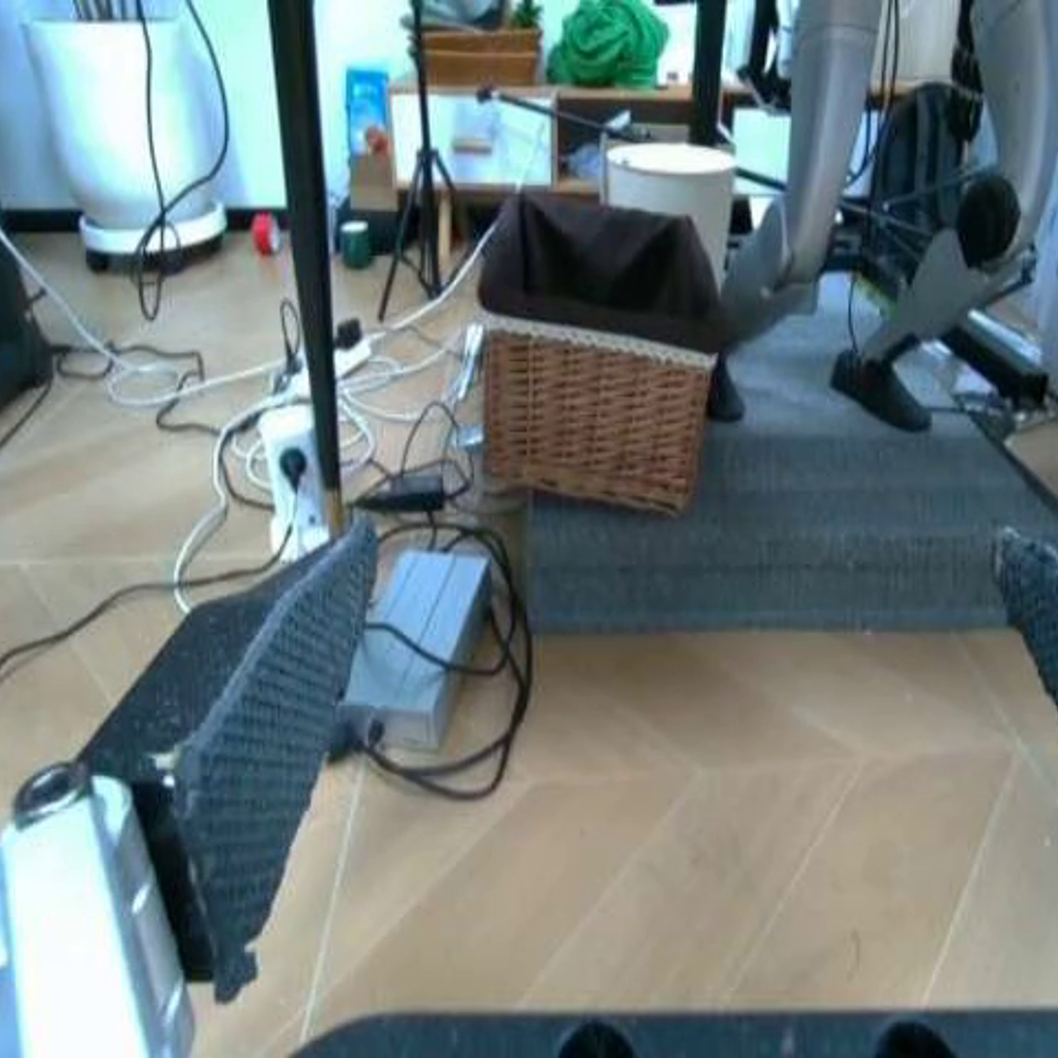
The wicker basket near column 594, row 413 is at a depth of 95.0 centimetres.
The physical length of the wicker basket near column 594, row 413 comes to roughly 29.1 centimetres.
